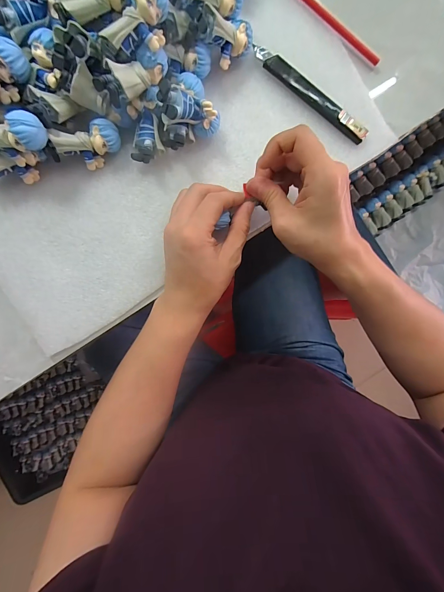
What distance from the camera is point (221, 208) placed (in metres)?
0.234

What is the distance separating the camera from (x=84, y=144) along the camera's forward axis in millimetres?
248

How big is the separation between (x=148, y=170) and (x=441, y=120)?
1.915 feet

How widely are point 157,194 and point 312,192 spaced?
147 millimetres

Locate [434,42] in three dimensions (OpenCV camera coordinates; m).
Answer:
(0.226, -0.269, 0.308)

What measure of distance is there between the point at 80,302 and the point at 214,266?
13.6 cm

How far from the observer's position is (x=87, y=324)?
0.275 meters

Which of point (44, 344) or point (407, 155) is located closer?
point (44, 344)

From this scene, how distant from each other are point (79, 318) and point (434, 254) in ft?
2.036

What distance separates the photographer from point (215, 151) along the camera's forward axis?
28.4 cm

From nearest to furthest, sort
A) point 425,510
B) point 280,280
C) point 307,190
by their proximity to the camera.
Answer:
point 425,510 < point 307,190 < point 280,280

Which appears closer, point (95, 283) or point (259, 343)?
point (95, 283)

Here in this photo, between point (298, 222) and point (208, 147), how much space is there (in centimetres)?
12.7

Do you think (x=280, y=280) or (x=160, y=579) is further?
(x=280, y=280)

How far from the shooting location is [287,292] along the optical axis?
1.606 ft

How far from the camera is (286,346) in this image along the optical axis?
48.0 cm

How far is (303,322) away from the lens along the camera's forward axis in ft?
1.586

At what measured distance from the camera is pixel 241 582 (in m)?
0.154

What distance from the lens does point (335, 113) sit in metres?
0.285

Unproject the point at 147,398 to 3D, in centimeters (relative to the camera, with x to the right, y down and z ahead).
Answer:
(-6.6, 9.1, 25.7)

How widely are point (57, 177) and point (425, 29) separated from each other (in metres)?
0.409

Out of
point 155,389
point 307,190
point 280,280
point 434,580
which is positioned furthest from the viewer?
point 280,280

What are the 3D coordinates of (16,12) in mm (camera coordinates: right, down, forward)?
(-157, -216, 221)
